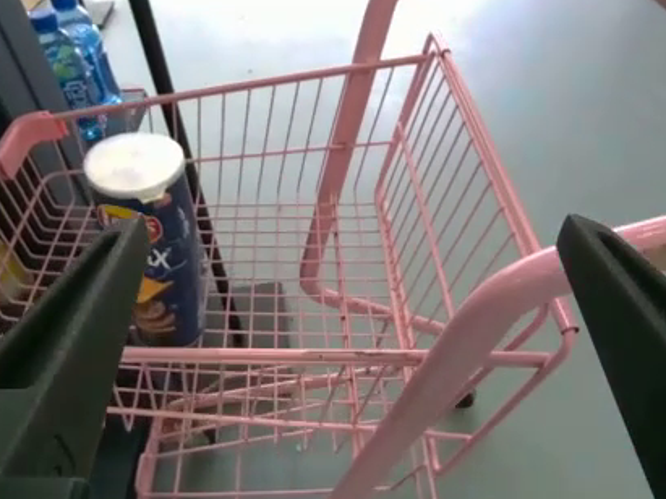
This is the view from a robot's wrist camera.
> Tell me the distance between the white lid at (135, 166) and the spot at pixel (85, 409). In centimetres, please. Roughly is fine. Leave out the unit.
29
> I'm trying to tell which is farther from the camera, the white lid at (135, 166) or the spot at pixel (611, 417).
spot at pixel (611, 417)
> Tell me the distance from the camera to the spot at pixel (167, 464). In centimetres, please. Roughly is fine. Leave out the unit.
88
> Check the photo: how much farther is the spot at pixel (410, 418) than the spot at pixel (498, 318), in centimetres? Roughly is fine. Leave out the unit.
7
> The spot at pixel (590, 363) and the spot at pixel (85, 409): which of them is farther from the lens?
spot at pixel (590, 363)
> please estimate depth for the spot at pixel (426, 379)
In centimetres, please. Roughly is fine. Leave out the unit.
29
